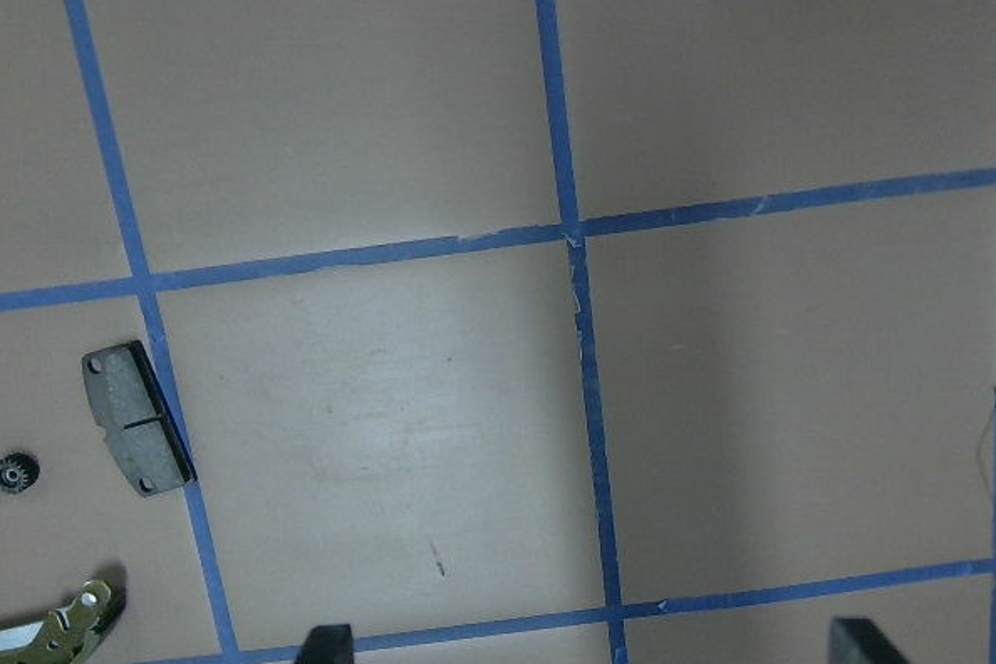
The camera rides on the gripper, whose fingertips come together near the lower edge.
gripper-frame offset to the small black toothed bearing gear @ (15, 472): Left: 30.9cm, down: 4.1cm, forward: 28.2cm
